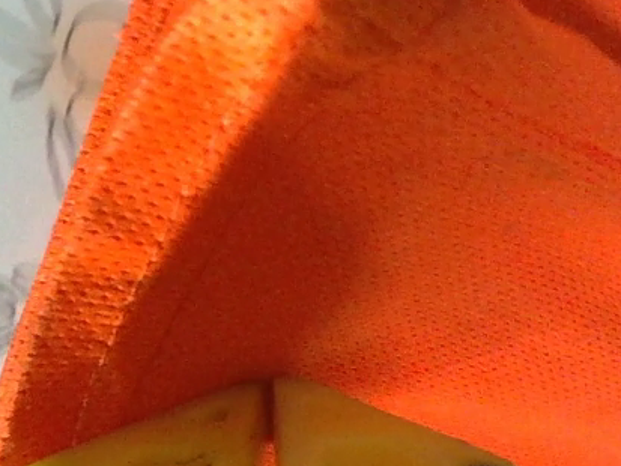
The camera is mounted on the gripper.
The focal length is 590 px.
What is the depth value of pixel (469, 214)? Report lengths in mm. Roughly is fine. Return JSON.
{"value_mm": 87}
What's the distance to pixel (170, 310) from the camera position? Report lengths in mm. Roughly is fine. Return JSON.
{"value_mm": 76}
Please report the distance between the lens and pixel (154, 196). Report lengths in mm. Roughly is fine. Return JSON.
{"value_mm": 69}
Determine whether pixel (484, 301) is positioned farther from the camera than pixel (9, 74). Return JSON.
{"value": true}
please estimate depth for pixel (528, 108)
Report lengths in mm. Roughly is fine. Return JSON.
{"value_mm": 82}
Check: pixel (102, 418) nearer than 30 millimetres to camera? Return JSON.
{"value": false}
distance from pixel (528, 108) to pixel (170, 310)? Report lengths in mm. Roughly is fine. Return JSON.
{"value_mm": 56}
